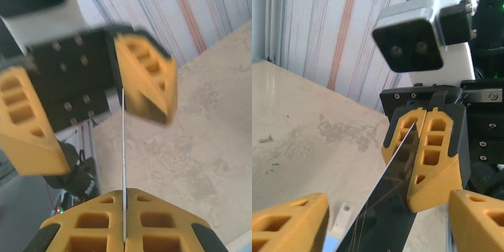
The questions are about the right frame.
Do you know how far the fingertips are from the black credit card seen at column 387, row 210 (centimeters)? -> 1
